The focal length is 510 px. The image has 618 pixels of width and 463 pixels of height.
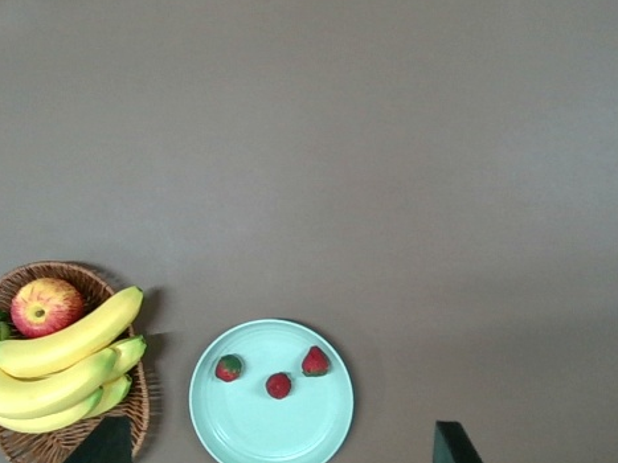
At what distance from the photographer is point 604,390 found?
0.61m

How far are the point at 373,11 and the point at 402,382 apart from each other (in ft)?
1.51

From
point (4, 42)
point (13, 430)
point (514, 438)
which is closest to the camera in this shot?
point (13, 430)

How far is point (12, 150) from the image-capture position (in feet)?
2.17

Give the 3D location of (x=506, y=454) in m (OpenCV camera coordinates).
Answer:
(0.245, 0.277, 0.618)

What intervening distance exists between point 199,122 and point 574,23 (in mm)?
476

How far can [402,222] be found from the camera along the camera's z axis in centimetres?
63.3

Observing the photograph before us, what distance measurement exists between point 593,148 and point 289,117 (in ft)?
1.23

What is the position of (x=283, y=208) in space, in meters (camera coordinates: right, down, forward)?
(-0.031, -0.028, 0.642)

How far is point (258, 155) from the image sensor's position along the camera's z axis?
645 millimetres

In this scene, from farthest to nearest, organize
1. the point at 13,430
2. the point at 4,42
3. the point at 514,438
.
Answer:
the point at 4,42 > the point at 514,438 > the point at 13,430

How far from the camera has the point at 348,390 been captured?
61.4 cm

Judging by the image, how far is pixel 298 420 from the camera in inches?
24.70

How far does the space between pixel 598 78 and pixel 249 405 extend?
1.930 ft

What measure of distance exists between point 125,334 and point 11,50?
39.1 cm

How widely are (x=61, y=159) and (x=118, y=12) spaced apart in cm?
19.9

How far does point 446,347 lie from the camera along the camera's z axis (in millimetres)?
626

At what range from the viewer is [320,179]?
640 millimetres

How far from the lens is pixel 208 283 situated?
0.65 m

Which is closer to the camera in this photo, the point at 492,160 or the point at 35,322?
the point at 35,322

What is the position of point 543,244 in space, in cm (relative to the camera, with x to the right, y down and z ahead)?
(28.8, 1.6, 62.3)

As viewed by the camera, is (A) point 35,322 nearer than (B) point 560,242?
Yes
